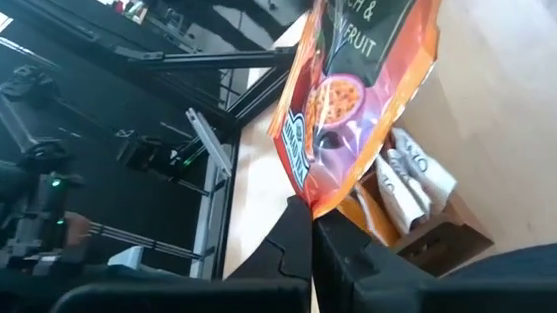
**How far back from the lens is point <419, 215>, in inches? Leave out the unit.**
8

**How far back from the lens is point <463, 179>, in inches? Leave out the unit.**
10

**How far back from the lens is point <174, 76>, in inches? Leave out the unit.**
23

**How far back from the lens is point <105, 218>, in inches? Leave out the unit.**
85

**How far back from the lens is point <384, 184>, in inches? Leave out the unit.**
9

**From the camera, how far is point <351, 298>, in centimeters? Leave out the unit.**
6

